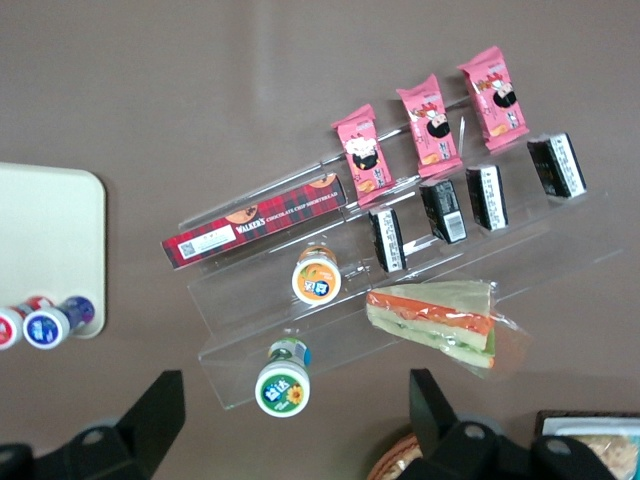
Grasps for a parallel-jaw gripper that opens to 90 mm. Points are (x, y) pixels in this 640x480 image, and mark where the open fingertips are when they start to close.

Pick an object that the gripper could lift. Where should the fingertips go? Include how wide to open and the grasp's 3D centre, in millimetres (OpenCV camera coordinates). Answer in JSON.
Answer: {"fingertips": [[247, 198], [266, 242]], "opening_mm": 62, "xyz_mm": [-89, -27, 511]}

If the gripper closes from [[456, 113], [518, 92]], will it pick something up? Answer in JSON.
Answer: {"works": true}

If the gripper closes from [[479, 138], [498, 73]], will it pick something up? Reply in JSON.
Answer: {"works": false, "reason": "too_narrow"}

